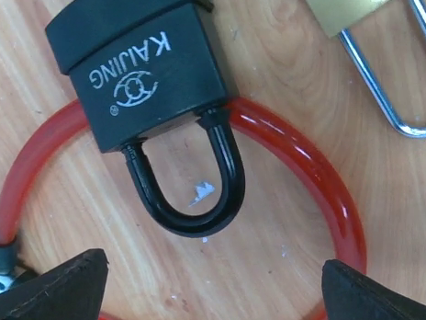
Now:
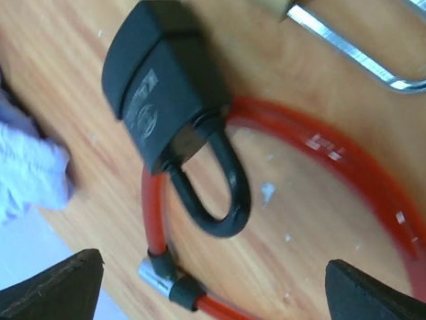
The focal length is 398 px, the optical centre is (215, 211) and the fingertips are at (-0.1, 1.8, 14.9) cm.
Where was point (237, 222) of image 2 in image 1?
[219, 223]
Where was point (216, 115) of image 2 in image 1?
[222, 106]
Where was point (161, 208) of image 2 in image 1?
[30, 187]
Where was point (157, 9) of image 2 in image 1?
out of view
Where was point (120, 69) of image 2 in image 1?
[113, 17]
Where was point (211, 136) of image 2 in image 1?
[216, 127]
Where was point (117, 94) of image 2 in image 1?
[93, 44]
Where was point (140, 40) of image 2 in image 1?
out of view
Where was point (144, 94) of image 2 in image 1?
[141, 57]
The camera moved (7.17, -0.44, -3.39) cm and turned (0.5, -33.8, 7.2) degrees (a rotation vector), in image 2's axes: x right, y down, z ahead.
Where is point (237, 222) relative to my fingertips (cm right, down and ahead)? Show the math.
In image 1: (219, 223)
Lens distortion: small
Without the rotation = (219, 223) rotated by (-0.5, 33.8, -7.2) degrees = (489, 211)
Shift in x = 489 − 237 = 252 px
Pixels from centre = 489 − 215 = 274 px
Depth = (focal length × move right − pixels from centre × move ahead) / shift = (398 × 7.17 − 274 × (-3.39)) / 252 = (2853.66 − (-928.86)) / 252 = 3782.52 / 252 = 15.0 cm
Right of the camera = (x − centre x) × depth / focal length = (237 − 215) × 15.0 / 398 = 0.8 cm
Down from the camera = (y − centre y) × depth / focal length = (222 − 211) × 15.0 / 398 = 0.4 cm
From the fingertips = (right, down, depth) − fingertips = (0.8, 0.4, 15.0) − (-0.1, 1.8, 14.9) = (0.9, -1.4, 0.1) cm
Between the fingers? maybe
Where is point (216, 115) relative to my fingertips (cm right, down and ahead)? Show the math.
In image 1: (222, 106)
Lens distortion: small
Without the rotation = (222, 106) rotated by (-0.5, 33.8, -7.2) degrees = (473, 72)
Shift in x = 473 − 216 = 257 px
Pixels from centre = 473 − 215 = 258 px
Depth = (focal length × move right − pixels from centre × move ahead) / shift = (398 × 7.17 − 258 × (-3.39)) / 257 = (2853.66 − (-874.62)) / 257 = 3728.28 / 257 = 14.5 cm
Right of the camera = (x − centre x) × depth / focal length = (216 − 215) × 14.5 / 398 = 0.0 cm
Down from the camera = (y − centre y) × depth / focal length = (115 − 211) × 14.5 / 398 = -3.5 cm
From the fingertips = (right, down, depth) − fingertips = (0.0, -3.5, 14.5) − (-0.1, 1.8, 14.9) = (0.1, -5.3, -0.4) cm
Between the fingers? no
